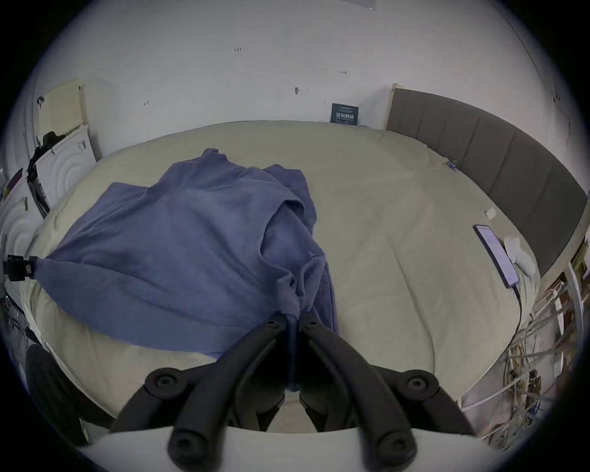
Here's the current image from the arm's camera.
Prompt: Say the depth of the surface at (230,266).
Response: 162 millimeters.

Prompt: How far off is the surface at (375,233) from the surface at (230,266)?
Response: 183 millimeters.

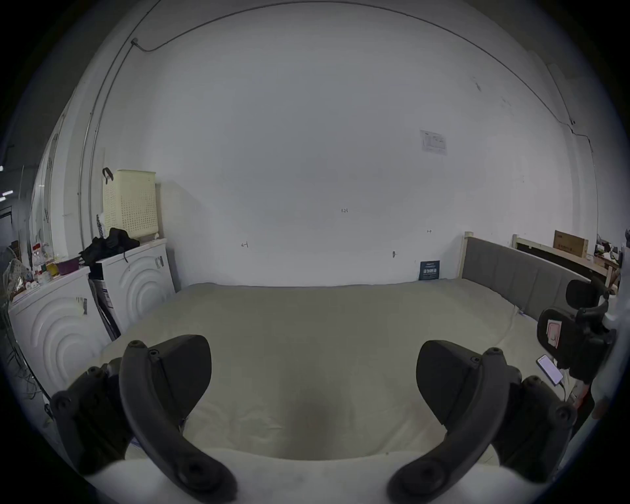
Prompt: Say the depth of the surface at (449,208).
Response: 1108 millimeters.

Prompt: How far off is the surface at (270,254) from the surface at (449,208)?
Response: 1314 millimeters.

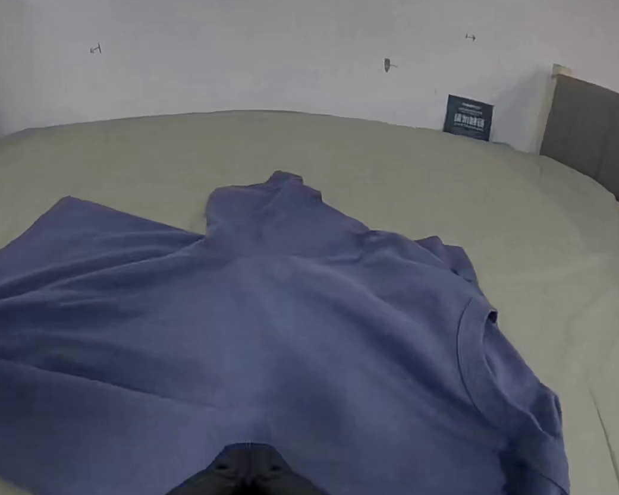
Prompt: Say the depth of the surface at (251,366).
Response: 208 millimeters.

Prompt: How far off is the surface at (276,153) from the surface at (299,49)?
Response: 586 millimeters.

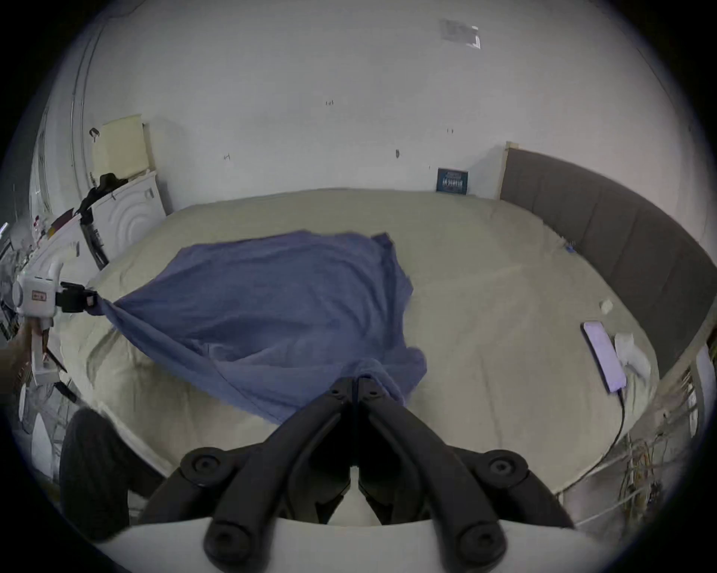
Prompt: Say the depth of the surface at (480,293).
Response: 350 millimeters.

Prompt: How far off is the surface at (466,285) from the surface at (217,143)?
Response: 1449 millimeters.

